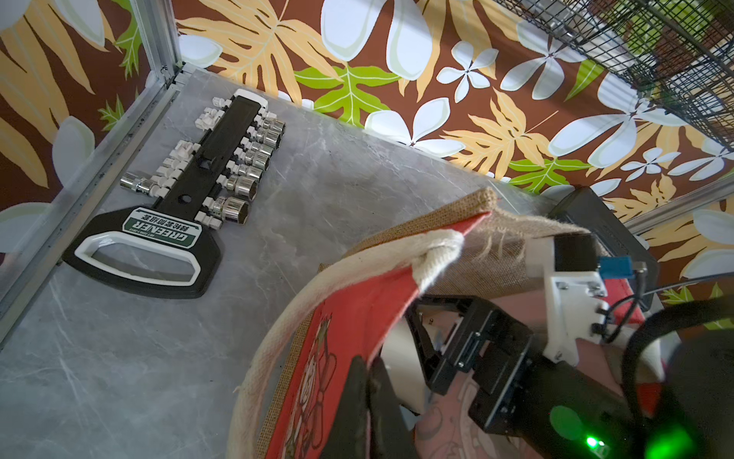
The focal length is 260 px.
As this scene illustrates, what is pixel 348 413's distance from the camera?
6.8 cm

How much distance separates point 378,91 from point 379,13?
4.61 inches

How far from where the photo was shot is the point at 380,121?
1.761 feet

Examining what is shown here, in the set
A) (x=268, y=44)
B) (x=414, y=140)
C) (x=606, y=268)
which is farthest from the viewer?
(x=414, y=140)

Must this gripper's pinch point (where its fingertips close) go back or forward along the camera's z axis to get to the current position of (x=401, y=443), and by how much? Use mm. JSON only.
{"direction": "back", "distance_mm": 36}

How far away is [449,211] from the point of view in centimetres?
11.2

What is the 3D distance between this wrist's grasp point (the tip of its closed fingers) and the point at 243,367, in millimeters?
234

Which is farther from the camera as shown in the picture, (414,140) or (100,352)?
(414,140)

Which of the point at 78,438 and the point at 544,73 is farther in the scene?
the point at 544,73

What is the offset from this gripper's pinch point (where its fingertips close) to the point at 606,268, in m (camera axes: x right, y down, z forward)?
(0.167, -0.024, 0.082)

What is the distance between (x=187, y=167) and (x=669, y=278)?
3.640 ft

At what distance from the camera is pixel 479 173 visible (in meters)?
0.621

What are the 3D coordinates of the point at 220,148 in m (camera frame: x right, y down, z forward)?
(-0.203, -0.103, 0.358)

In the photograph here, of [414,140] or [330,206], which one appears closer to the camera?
[330,206]

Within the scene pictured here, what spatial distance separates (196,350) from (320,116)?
0.405 m

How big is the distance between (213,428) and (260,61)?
19.62 inches

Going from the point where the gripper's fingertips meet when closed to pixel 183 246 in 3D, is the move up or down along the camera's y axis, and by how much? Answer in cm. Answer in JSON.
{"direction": "up", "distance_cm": 3.1}

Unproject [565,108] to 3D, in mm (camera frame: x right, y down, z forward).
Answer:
(385, -213, 493)

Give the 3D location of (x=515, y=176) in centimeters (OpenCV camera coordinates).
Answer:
(37.4, -12.0, 64.3)

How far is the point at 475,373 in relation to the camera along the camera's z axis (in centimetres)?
16.7

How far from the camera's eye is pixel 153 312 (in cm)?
26.3

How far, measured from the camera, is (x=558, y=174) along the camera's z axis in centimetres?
63.2

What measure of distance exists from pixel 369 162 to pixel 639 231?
849mm

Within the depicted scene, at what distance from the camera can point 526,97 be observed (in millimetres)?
478

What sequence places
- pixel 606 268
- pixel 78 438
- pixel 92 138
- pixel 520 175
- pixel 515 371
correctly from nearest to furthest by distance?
pixel 515 371 < pixel 606 268 < pixel 78 438 < pixel 92 138 < pixel 520 175

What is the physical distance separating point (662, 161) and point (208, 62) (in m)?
0.972

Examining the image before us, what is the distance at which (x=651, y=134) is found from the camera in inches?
20.70
